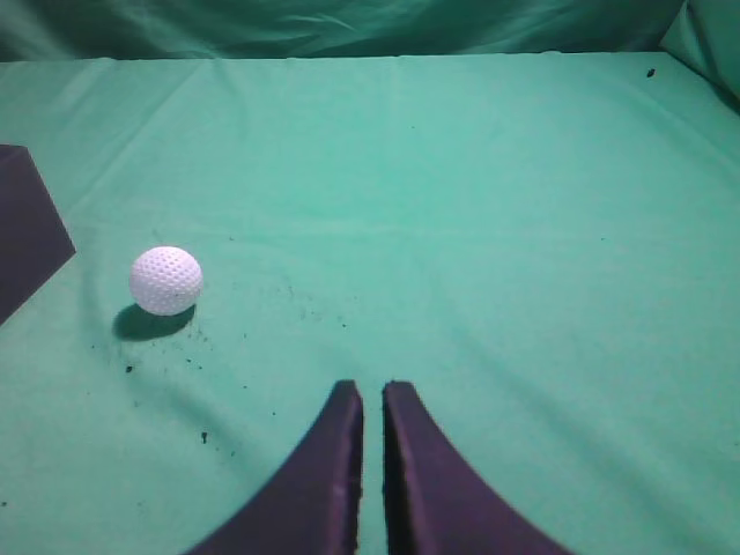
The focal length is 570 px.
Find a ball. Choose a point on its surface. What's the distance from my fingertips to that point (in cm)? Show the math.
Where the fingertips would meet: at (367, 375), depth ≈ 12.1 cm
Ball: at (165, 280), depth ≈ 31.2 cm
Ahead = object depth - fingertip depth = 31.2 - 12.1 = 19.1 cm
Right of the fingertips ≈ -11.2 cm
Down from the fingertips ≈ -1.2 cm
Straight-line distance = √(ahead² + right² + down²) = √(19.1² + (-11.2)² + (-1.2)²) = 22.2 cm
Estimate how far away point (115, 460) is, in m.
0.261
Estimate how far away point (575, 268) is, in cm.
35.2
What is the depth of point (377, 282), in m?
0.351
